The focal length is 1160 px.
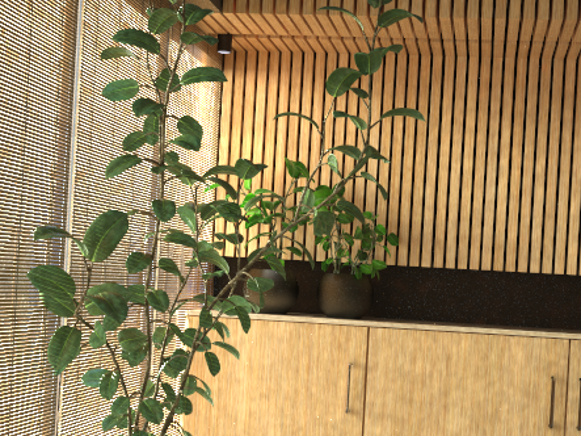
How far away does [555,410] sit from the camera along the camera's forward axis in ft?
23.1

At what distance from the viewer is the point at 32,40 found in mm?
4813

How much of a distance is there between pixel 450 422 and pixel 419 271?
4.17ft

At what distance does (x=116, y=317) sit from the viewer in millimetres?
4642

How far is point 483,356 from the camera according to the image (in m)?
7.14

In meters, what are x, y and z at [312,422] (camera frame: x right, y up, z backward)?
(0.14, -1.29, -7.29)

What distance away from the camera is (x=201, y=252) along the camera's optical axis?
5.98m

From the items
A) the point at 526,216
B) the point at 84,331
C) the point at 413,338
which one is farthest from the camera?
the point at 526,216

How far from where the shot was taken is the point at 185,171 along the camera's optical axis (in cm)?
524

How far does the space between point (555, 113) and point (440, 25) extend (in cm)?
101

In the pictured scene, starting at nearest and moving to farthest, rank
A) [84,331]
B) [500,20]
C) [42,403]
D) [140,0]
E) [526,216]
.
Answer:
[42,403] < [84,331] < [140,0] < [500,20] < [526,216]

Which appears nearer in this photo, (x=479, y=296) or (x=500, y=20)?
(x=500, y=20)

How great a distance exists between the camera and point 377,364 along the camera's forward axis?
7.25m

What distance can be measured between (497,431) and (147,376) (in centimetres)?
265

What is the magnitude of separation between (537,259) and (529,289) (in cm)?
29

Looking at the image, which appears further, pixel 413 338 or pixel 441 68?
pixel 441 68

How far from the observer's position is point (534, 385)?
7.08 metres

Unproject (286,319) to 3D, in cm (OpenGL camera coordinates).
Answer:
(-2, -64, -734)

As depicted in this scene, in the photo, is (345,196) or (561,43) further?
(345,196)

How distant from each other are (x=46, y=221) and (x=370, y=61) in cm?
159

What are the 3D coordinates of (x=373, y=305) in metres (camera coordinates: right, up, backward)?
(0.58, -0.61, -8.08)

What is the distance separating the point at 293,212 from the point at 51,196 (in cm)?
291

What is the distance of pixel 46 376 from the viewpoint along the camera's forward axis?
5.11m
